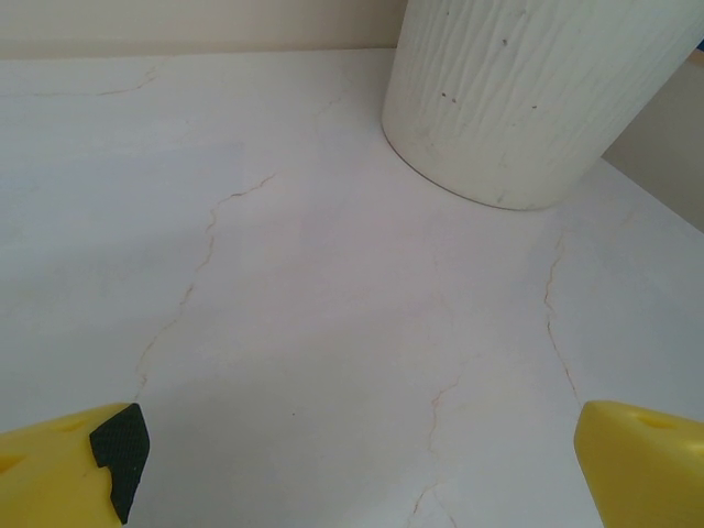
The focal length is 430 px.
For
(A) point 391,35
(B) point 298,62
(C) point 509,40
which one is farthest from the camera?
(A) point 391,35

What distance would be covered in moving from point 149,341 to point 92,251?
0.256 feet

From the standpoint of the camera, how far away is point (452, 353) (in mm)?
283

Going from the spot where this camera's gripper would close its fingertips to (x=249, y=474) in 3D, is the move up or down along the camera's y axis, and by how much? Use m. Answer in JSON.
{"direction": "down", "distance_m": 0.067}

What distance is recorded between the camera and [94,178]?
0.312 m

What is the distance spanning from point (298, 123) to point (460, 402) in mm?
297

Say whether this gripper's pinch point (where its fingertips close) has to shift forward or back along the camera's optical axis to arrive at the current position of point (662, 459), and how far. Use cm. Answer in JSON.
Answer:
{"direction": "back", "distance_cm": 2.5}

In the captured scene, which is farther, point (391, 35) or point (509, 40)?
point (391, 35)

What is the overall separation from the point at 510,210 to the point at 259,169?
0.235 meters

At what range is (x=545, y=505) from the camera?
230 mm

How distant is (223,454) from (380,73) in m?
0.479

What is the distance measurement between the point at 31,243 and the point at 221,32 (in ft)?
1.060

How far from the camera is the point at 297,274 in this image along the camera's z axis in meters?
0.297

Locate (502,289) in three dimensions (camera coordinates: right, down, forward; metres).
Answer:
(0.116, 0.021, 0.334)

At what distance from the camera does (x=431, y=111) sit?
1.207ft

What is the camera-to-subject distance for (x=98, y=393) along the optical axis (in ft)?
0.708

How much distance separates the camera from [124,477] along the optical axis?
0.285 ft

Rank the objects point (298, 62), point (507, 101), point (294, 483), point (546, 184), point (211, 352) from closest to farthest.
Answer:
point (294, 483)
point (211, 352)
point (507, 101)
point (546, 184)
point (298, 62)

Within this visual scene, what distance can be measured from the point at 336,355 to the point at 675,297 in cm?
31.9

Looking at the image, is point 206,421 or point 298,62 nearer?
point 206,421

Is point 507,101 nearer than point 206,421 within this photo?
No

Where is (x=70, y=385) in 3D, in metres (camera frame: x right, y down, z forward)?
(-0.142, 0.061, 0.215)

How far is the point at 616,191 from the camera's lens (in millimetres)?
482

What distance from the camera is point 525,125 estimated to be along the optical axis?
1.111 ft

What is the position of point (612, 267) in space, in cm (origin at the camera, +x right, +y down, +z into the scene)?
(23.3, 0.4, 38.6)

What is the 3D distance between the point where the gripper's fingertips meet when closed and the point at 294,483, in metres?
0.140

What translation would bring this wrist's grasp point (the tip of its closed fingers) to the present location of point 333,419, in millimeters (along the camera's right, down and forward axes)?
(-12, 50, 141)
